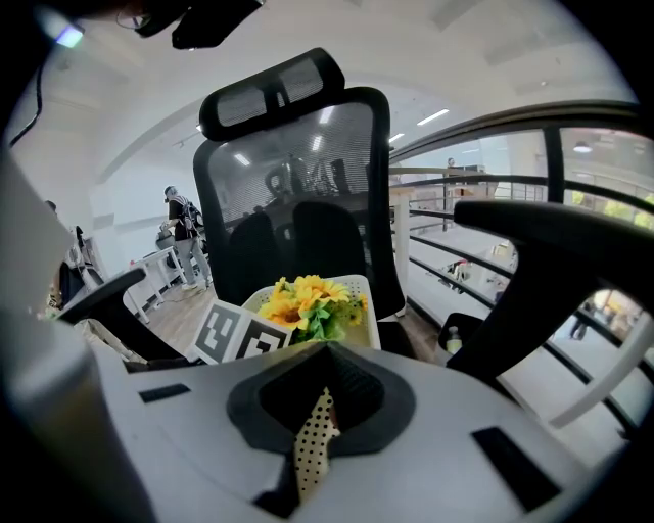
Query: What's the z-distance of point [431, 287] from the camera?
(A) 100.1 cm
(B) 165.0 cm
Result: (A) 100.1 cm
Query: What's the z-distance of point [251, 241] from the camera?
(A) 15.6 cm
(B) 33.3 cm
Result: (B) 33.3 cm
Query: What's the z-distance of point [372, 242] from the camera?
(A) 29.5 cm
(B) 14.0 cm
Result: (A) 29.5 cm
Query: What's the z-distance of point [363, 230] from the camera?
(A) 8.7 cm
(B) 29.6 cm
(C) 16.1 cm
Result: (B) 29.6 cm
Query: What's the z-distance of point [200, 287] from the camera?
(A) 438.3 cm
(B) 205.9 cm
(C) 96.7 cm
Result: (B) 205.9 cm
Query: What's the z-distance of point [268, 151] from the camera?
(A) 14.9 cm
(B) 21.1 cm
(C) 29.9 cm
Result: (C) 29.9 cm
